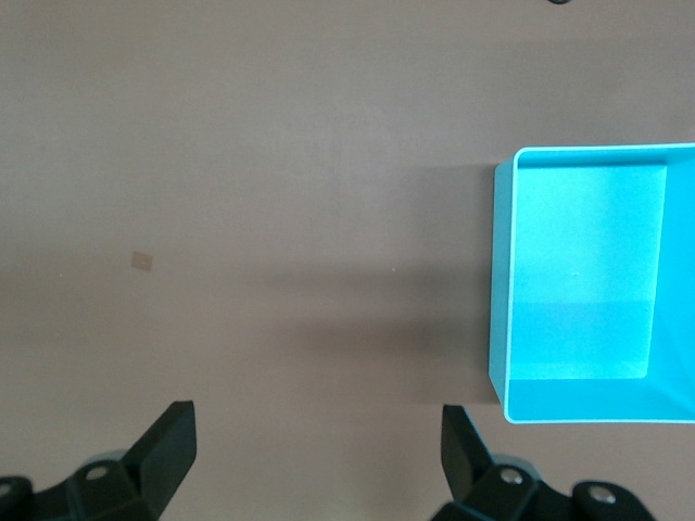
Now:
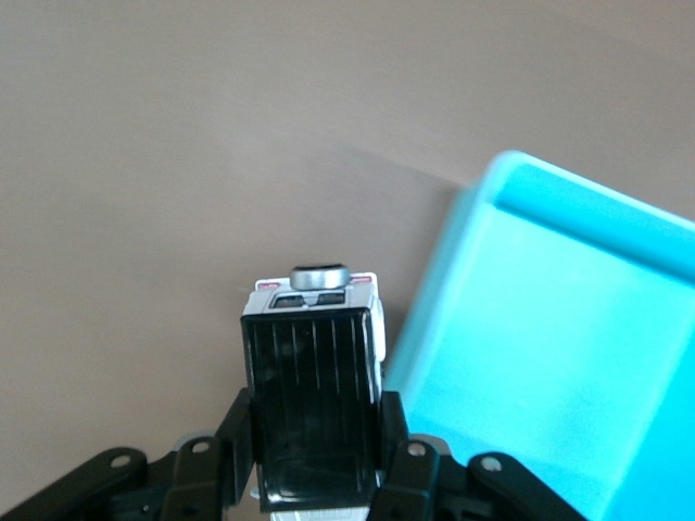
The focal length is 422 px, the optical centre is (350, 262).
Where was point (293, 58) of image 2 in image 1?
[374, 133]
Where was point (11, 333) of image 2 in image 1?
[280, 341]
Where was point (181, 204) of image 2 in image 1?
[344, 237]
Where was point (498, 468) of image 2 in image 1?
on the gripper
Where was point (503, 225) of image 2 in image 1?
[527, 177]
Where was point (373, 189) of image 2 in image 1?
[445, 187]
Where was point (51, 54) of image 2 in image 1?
[246, 186]
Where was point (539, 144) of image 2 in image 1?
[531, 122]
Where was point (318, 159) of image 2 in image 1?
[408, 183]
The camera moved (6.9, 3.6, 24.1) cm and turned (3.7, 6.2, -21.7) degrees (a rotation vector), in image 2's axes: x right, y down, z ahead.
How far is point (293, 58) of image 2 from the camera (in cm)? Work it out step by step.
Match in image 1: (374, 133)
Lens distortion: small
Without the rotation = (374, 133) rotated by (-3.7, -6.2, 21.7) degrees = (369, 171)
Parallax in y = 171 - 58 = 113 px
Pixels from centre = 171 - 262 = -91 px
Depth = (focal length × move down - pixels from centre × move ahead) / parallax = (422 × 3.6 - (-91) × 24.1) / 113 = (1519.2 - (-2193.1)) / 113 = 3712.3 / 113 = 32.9 cm
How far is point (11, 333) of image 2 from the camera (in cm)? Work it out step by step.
Match in image 1: (280, 341)
Lens distortion: small
Without the rotation = (280, 341) rotated by (-3.7, -6.2, 21.7) degrees = (201, 330)
Parallax in x = 201 - 11 = 190 px
Pixels from centre = 201 - 350 = -149 px
Depth = (focal length × move right - pixels from centre × move ahead) / parallax = (422 × 6.9 - (-149) × 24.1) / 190 = (2911.8 - (-3590.9)) / 190 = 6502.7 / 190 = 34.2 cm
